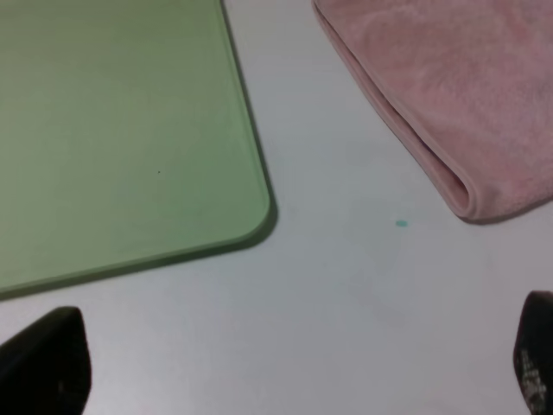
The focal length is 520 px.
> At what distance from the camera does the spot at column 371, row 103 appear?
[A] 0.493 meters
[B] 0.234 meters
A
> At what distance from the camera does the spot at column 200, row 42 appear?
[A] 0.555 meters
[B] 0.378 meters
A
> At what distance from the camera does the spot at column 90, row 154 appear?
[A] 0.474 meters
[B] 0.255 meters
A
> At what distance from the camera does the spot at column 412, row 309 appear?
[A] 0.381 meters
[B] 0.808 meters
A
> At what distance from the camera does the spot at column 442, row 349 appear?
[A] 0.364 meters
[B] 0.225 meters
A
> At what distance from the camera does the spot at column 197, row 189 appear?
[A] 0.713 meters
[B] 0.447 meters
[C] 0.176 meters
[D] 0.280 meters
B
